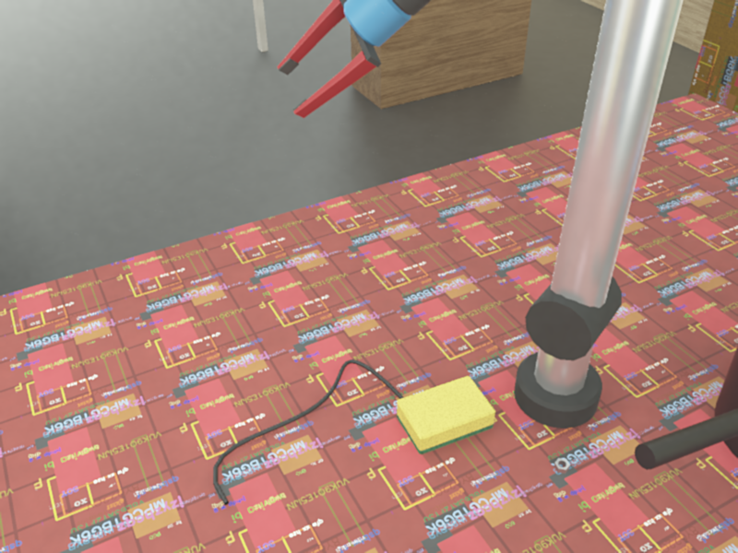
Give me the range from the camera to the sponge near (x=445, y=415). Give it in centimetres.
75.4 centimetres

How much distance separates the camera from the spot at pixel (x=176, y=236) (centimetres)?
216.1 centimetres

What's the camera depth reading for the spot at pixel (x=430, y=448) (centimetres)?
74.9 centimetres

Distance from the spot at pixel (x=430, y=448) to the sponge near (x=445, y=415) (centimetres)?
3.7 centimetres

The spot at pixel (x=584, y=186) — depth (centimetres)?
61.6 centimetres

